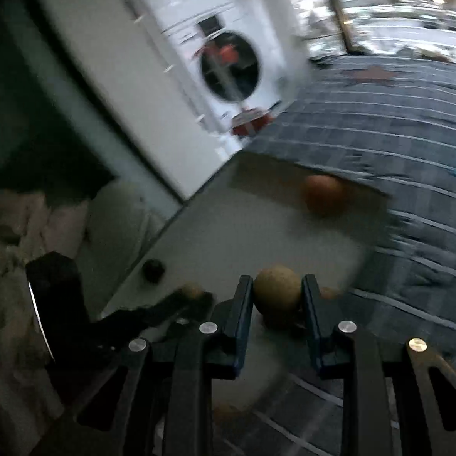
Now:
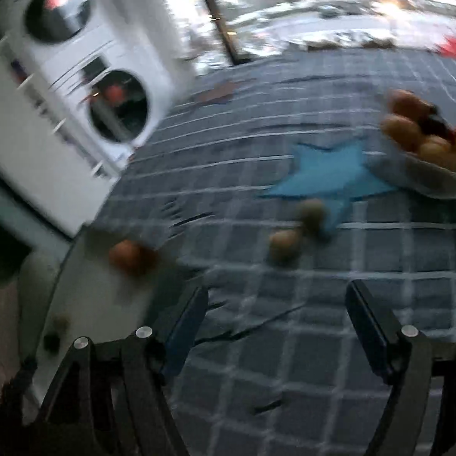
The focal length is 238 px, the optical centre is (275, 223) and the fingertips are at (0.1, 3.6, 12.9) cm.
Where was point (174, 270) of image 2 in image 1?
[377, 215]
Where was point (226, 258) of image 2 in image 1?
[424, 216]
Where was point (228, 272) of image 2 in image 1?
[429, 228]
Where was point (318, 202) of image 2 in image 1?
out of view
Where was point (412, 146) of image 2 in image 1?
out of view
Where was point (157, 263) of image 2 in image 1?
[349, 206]
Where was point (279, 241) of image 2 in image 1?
out of view
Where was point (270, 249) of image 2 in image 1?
out of view
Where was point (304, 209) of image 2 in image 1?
out of view
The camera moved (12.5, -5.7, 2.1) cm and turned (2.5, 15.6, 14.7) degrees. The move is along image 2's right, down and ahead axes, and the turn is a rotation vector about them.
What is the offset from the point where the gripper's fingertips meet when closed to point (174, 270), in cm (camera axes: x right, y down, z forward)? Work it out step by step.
In image 1: (377, 215)
Lens distortion: too large to triangulate
Estimated depth: about 18.7 cm
Right of the camera: about -8.6 cm
Down from the camera: about 4.0 cm
From the fingertips = (right, down, depth) - fingertips = (-8.6, 4.0, 18.7) - (0.1, 3.6, 12.9) = (-8.7, 0.4, 5.8) cm
Between the fingers? no
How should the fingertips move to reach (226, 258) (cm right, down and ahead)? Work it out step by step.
In image 1: (424, 216)
Lens distortion: too large to triangulate
Estimated depth: about 20.2 cm
Right of the camera: about -4.3 cm
Down from the camera: about 3.1 cm
From the fingertips = (right, down, depth) - fingertips = (-4.3, 3.1, 20.2) - (0.1, 3.6, 12.9) = (-4.4, -0.5, 7.3) cm
Between the fingers? no
